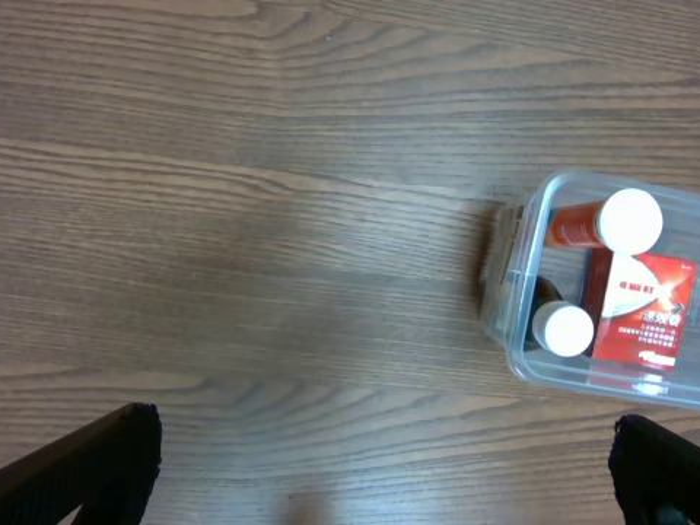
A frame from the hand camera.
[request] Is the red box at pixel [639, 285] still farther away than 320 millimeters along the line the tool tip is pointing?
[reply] No.
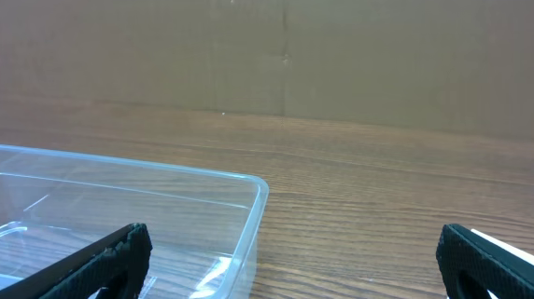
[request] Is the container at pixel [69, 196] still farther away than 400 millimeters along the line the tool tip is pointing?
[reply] No.
